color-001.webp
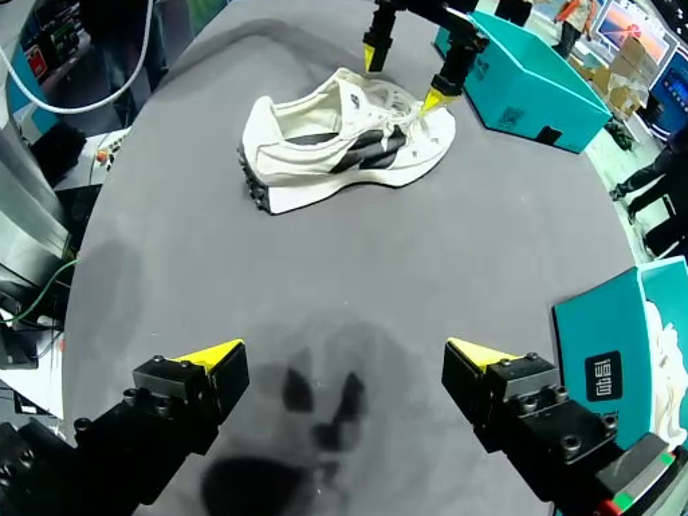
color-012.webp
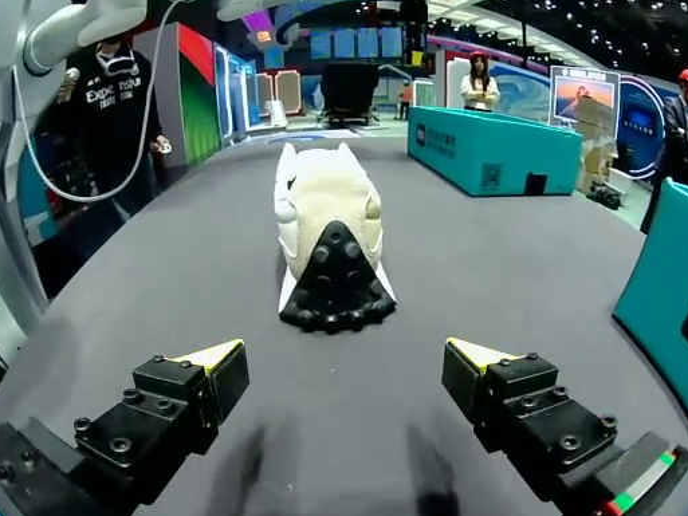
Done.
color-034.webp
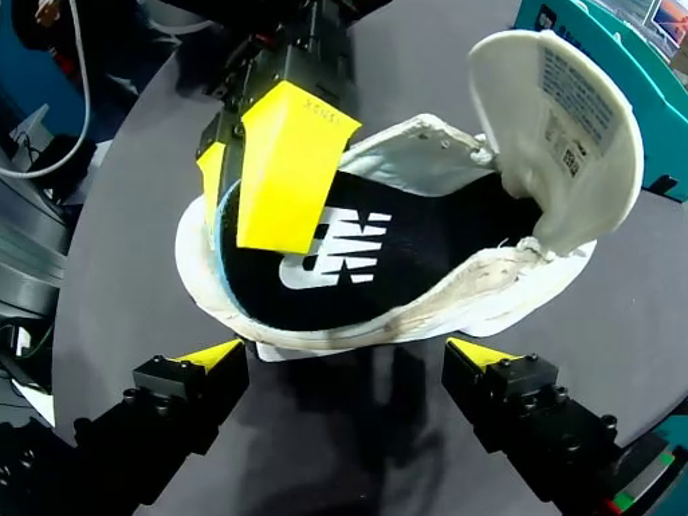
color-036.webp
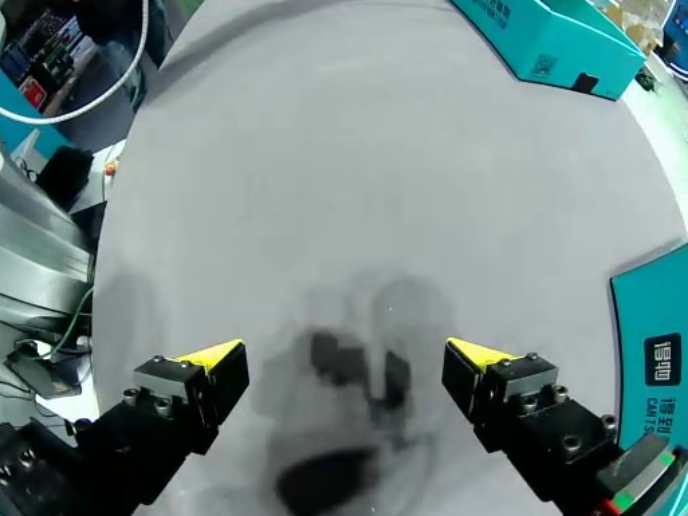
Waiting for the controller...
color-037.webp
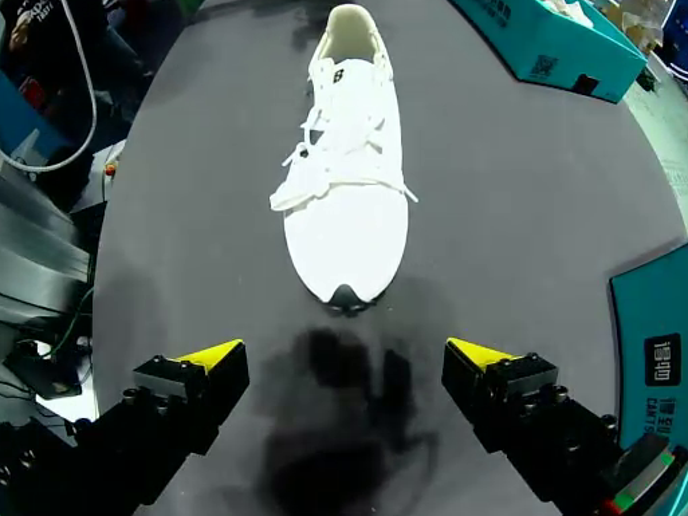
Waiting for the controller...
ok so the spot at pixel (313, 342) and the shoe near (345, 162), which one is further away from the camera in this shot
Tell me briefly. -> Farther: the spot at pixel (313, 342)
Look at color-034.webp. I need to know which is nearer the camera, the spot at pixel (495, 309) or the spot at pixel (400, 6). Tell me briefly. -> The spot at pixel (495, 309) is closer to the camera.
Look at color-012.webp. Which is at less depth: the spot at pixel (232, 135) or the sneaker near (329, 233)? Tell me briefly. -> Closer: the sneaker near (329, 233)
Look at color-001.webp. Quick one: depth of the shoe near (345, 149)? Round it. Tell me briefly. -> Depth: 27 cm.
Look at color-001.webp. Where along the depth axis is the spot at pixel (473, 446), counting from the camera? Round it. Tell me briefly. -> About 23 cm.
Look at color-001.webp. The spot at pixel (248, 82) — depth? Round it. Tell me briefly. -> The spot at pixel (248, 82) sits about 41 cm away.
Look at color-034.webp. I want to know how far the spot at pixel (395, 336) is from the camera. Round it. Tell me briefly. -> Close to 11 cm.
